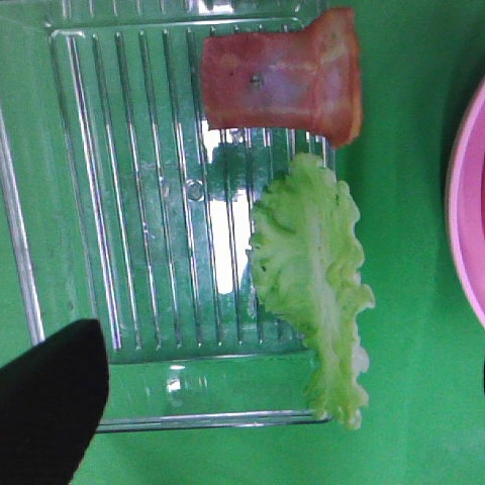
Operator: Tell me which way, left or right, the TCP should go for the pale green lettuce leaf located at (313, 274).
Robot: The pale green lettuce leaf located at (313, 274)? right.
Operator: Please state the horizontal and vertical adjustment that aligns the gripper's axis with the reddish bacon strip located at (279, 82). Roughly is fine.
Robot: You'd go 1 centimetre left and 5 centimetres up.
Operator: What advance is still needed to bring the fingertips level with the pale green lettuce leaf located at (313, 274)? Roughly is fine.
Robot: Close to 12 centimetres.
